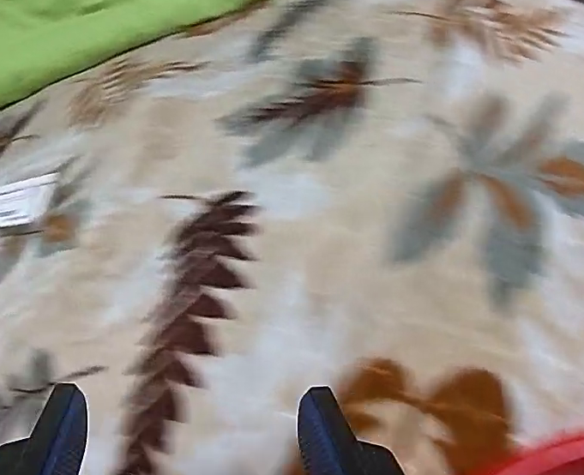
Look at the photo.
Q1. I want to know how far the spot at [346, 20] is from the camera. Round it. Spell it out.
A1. Forty-eight centimetres

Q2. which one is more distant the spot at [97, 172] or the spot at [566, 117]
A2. The spot at [97, 172]

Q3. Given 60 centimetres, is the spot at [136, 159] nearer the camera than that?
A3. Yep

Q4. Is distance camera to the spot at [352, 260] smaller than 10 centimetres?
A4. Nope

